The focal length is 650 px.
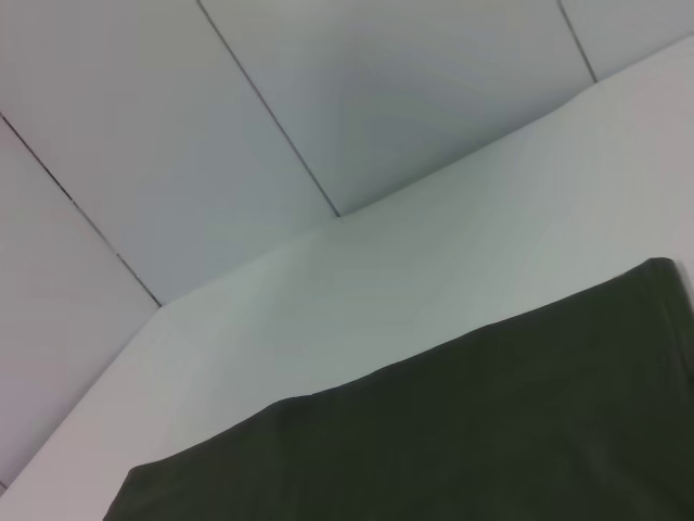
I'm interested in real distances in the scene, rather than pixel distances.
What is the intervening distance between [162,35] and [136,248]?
14.66 inches

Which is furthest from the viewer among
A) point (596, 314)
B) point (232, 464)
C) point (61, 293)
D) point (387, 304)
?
point (61, 293)

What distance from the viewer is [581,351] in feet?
1.369

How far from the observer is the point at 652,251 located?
46.9 centimetres

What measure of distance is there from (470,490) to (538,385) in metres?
0.083

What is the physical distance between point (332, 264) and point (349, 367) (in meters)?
0.293

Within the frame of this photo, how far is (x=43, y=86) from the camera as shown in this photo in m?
0.998

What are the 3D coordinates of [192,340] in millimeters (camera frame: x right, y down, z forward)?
(-229, 111, 935)

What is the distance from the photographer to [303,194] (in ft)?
3.296

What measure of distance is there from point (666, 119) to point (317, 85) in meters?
0.455

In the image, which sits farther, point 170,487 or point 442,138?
point 442,138

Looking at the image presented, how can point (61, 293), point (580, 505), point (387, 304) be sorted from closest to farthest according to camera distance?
point (580, 505) → point (387, 304) → point (61, 293)

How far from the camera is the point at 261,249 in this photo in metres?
1.074

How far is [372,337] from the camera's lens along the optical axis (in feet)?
1.999

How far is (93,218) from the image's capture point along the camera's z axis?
43.74 inches

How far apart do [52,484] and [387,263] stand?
1.543ft

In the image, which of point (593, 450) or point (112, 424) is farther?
point (112, 424)

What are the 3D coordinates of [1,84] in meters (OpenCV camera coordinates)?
(-0.536, -0.271, 1.010)

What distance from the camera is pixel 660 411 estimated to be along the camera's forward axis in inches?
13.36

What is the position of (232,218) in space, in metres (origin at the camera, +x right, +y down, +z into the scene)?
(-0.194, -0.069, 1.054)

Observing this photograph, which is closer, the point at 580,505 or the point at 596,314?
the point at 580,505

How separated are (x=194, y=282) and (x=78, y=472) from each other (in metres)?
0.433

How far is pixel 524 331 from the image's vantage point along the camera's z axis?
473 mm
